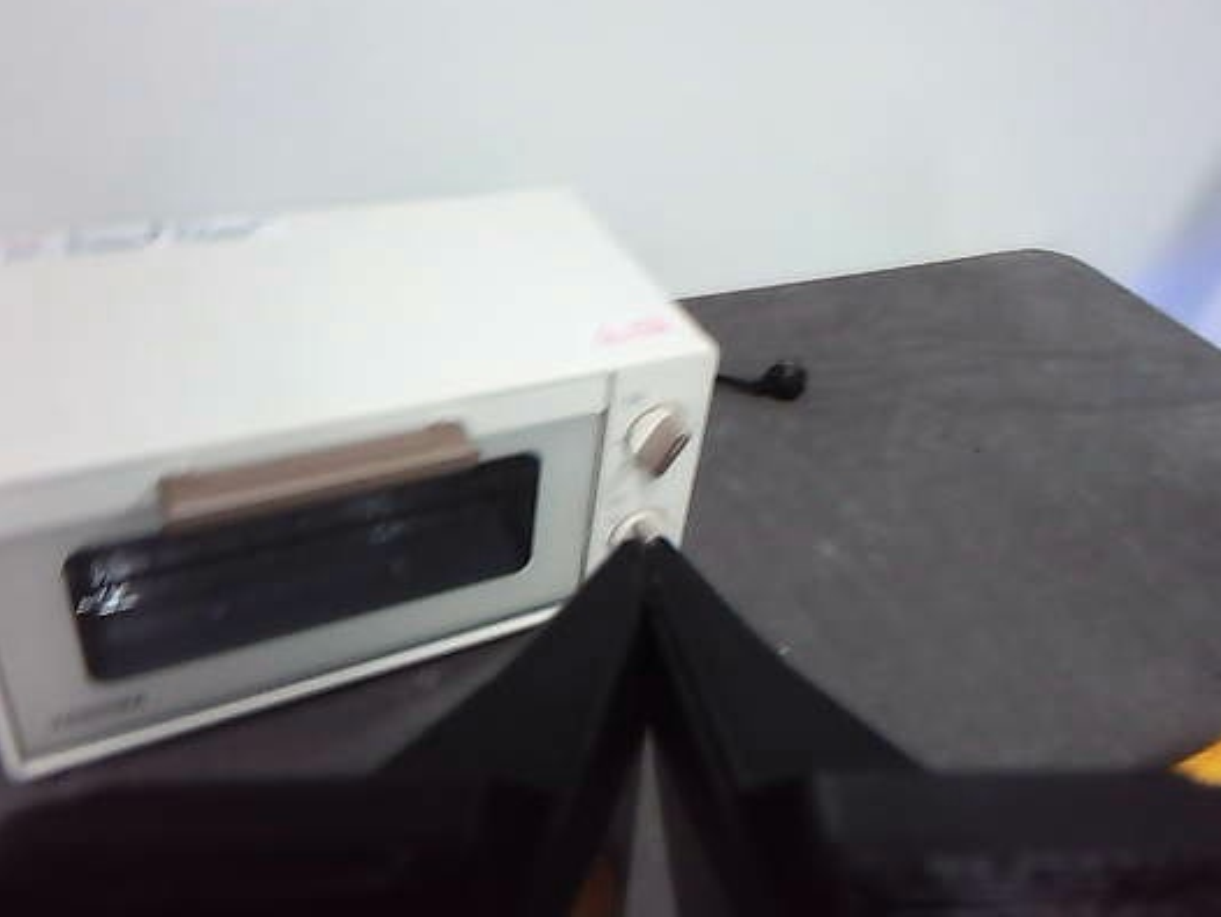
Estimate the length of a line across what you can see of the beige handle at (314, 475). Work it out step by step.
True size ~ 13.1 cm
Opposite edges: (160, 506), (472, 445)
Size in the image = sqrt((472 - 160)**2 + (506 - 445)**2) = 318 px
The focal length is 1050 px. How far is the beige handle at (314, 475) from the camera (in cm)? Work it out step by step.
Depth = focal length * true size / size in the image = 1050 * 13.1 / 318 = 43.3 cm
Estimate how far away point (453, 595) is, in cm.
58.0
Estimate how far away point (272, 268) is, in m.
0.566
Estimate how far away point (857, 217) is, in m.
1.058
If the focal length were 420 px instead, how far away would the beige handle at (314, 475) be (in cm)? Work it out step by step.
Depth = focal length * true size / size in the image = 420 * 13.1 / 318 = 17.3 cm
